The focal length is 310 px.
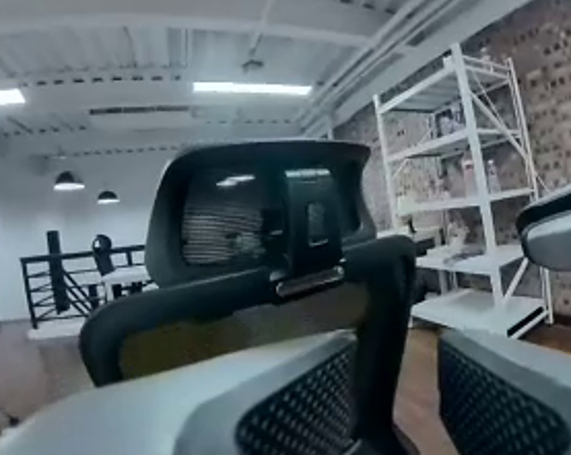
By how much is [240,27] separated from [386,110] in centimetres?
144.0

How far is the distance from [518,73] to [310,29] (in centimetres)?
181.9

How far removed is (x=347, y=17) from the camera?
8.221ft

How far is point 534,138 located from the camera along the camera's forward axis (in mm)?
1651

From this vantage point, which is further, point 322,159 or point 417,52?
point 417,52

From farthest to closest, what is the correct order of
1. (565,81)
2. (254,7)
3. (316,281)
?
(254,7), (565,81), (316,281)

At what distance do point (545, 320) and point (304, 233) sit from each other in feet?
7.697

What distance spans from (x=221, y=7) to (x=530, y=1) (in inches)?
96.49

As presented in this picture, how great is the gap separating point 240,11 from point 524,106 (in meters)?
2.404

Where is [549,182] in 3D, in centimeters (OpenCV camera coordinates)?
(178.5, -28.0, 160.3)

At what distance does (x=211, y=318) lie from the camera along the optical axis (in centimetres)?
35.5

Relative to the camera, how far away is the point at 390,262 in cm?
43.2

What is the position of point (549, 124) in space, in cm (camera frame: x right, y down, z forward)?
(176.4, -69.7, 152.7)

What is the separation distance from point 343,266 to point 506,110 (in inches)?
89.81

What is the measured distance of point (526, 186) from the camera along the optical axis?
1.762 meters

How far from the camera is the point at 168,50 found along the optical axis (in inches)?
130.88

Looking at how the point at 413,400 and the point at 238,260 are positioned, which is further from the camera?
the point at 413,400

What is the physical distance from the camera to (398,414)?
60.40 inches

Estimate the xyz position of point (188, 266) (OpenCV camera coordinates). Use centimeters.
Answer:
(-11.6, 4.7, 39.1)

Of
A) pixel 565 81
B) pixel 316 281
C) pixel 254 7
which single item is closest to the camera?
pixel 316 281

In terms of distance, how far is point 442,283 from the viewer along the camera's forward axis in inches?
103.75

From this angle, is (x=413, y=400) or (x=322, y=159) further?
(x=413, y=400)

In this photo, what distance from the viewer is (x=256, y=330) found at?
372 millimetres
